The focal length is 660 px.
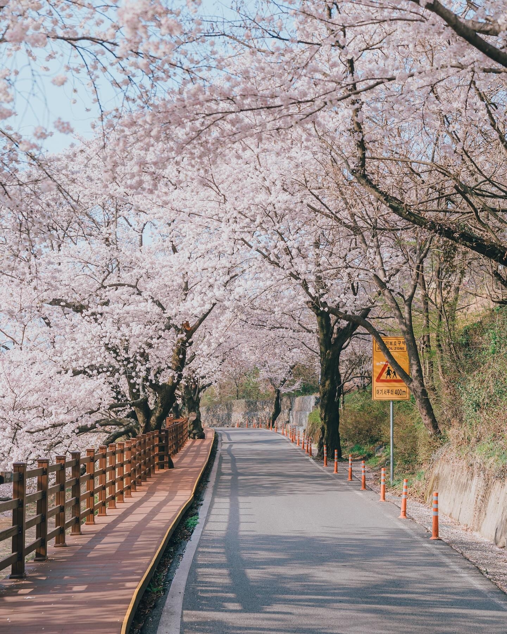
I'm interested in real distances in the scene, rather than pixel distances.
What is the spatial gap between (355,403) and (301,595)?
2697 centimetres

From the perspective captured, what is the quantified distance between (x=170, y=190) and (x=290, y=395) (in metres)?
39.8

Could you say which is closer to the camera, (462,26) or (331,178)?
(462,26)

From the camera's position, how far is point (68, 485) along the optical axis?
31.8 ft

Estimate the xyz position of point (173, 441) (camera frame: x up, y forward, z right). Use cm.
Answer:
(-483, 2583, -312)

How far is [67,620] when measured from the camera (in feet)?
19.4

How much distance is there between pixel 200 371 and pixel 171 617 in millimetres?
25890

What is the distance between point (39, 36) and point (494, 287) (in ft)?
37.4

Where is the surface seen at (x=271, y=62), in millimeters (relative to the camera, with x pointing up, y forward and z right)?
(3340, 8711, 238)

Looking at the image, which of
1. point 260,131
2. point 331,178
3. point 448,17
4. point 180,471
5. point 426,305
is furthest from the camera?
point 180,471

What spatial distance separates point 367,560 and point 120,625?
4190 millimetres

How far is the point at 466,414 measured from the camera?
13.6 metres

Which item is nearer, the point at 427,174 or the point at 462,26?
the point at 462,26

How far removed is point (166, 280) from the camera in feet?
73.6

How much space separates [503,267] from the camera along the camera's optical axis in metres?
14.0

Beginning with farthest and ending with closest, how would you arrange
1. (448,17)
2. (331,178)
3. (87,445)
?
(87,445) > (331,178) > (448,17)

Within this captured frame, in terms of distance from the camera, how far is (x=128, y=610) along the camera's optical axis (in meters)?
6.00

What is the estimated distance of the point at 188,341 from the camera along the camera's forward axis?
22.8 m

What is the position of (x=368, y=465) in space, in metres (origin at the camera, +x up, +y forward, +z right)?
(-5.15, 23.09, 4.01)

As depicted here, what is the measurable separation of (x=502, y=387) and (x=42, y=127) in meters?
9.42

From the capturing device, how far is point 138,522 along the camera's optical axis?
11.2 meters

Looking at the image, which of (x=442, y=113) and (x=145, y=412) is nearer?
(x=442, y=113)

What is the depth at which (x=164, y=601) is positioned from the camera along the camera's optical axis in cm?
698
